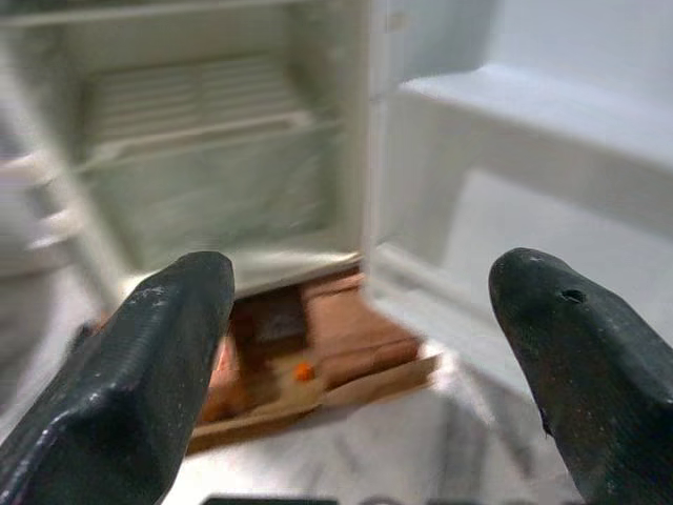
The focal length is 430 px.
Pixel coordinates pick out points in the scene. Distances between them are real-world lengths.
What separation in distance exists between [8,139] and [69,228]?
0.407 ft

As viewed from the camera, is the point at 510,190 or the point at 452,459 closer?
the point at 510,190

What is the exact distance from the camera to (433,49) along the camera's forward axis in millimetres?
386

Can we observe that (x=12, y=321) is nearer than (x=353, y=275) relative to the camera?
No

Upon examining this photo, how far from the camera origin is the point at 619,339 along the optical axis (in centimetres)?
6.4

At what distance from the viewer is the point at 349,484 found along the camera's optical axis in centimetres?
72.5

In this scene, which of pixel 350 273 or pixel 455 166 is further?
pixel 350 273

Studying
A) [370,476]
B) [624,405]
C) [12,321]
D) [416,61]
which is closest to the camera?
[624,405]

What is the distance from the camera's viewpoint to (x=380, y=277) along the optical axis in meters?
0.579

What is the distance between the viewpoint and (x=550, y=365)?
0.079m

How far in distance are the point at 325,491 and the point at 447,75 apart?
664mm

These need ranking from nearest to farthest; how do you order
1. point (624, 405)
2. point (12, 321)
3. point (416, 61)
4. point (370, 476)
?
point (624, 405)
point (416, 61)
point (370, 476)
point (12, 321)

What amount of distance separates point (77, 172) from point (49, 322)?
1.888ft

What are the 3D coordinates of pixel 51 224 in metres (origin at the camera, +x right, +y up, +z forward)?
(-0.342, 0.032, 0.500)

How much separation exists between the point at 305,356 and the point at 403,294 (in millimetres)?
377

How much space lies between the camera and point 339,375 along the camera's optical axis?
78.9 cm

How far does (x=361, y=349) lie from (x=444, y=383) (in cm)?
21.7

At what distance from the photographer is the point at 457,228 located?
1.667 ft

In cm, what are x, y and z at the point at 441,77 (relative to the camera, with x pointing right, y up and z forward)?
(9.4, 16.3, 39.7)

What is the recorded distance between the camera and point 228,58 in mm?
804

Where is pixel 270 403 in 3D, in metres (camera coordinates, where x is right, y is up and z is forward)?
(-0.133, -0.292, 0.819)

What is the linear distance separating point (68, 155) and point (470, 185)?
0.486 meters

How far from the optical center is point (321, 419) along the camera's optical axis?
2.651ft
